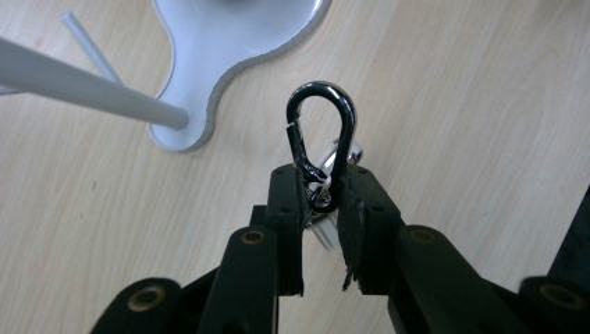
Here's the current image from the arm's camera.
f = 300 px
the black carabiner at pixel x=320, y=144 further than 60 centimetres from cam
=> nope
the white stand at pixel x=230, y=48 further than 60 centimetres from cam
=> nope
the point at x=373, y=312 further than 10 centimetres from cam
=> yep
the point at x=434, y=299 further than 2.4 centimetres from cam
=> yep
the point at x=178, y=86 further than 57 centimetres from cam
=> nope
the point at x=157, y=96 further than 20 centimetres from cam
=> yep
